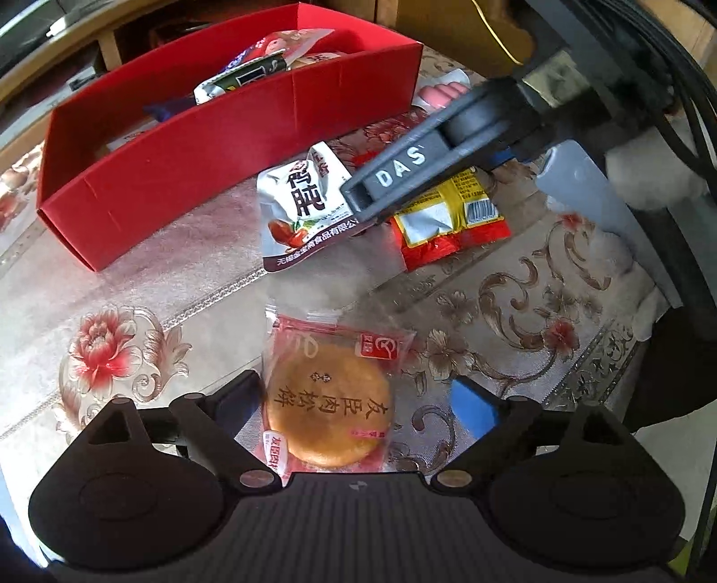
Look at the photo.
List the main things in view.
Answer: Wrapped pastry, snack packets, red box, floral tablecloth, gripper fingers, black device marked "DAS"
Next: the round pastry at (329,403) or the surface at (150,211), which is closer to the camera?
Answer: The round pastry at (329,403) is closest.
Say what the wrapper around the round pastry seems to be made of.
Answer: It seems to be made of thin, clear plastic with red and dark printing.
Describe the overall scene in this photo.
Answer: A gripper with two dark fingers reaches toward a round, golden-brown pastry in a clear wrapper on a floral-patterned tablecloth. Behind it are more packaged snacks and an open red box with packets inside. A second black device marked "DAS" comes in from the right, over the other snacks.
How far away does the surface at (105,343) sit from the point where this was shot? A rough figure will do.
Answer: 0.15 meters from the camera.
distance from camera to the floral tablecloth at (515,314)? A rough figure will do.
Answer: It's roughly 0.18 meters from the lens.
